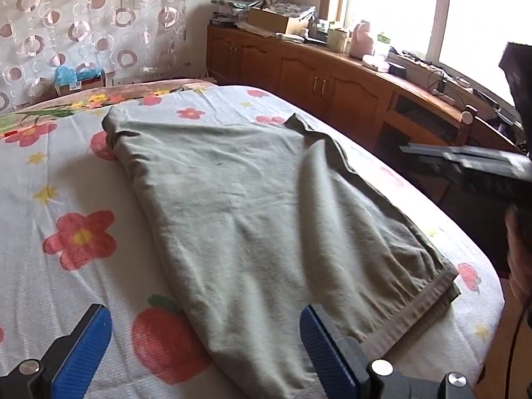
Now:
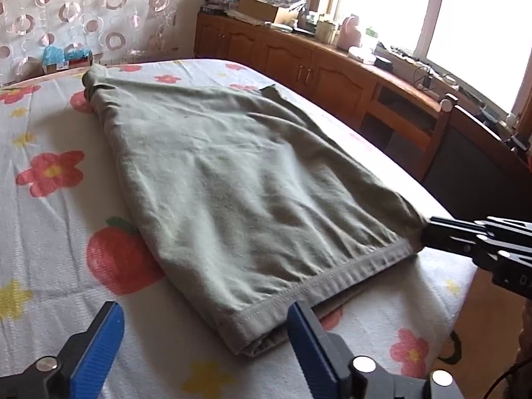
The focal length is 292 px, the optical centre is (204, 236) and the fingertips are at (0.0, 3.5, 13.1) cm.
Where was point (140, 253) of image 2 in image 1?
[187, 337]
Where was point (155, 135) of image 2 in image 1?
[191, 197]
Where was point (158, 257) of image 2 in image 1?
[209, 348]
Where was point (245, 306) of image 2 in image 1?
[296, 393]
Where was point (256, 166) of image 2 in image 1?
[296, 223]
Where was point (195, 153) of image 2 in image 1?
[234, 213]
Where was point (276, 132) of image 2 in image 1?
[309, 175]
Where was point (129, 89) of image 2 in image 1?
[154, 133]
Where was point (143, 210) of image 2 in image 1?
[190, 293]
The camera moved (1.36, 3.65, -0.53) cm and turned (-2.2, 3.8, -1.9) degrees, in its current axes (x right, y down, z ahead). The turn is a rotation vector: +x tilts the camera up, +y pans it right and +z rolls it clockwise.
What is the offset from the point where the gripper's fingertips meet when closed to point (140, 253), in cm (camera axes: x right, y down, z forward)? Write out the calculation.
In image 1: (187, 337)
Lens distortion: too large to triangulate
Depth ~ 14.8 cm
Right of the camera = (x - centre x) * depth / focal length = (140 - 204) * 14.8 / 292 = -3.2 cm
Down from the camera = (y - centre y) * depth / focal length = (253 - 236) * 14.8 / 292 = 0.9 cm
Offset = (right, down, depth) - fingertips = (-3.2, 0.9, 14.8) - (0.0, 3.5, 13.1) = (-3.2, -2.6, 1.7) cm
Between the fingers? no
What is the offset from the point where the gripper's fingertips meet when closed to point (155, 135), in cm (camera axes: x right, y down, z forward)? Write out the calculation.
In image 1: (191, 197)
Lens distortion: too large to triangulate
Depth ~ 19.7 cm
Right of the camera ~ -3.5 cm
Down from the camera ~ -7.2 cm
Offset = (right, down, depth) - fingertips = (-3.5, -7.2, 19.7) - (0.0, 3.5, 13.1) = (-3.5, -10.7, 6.6) cm
Between the fingers? no
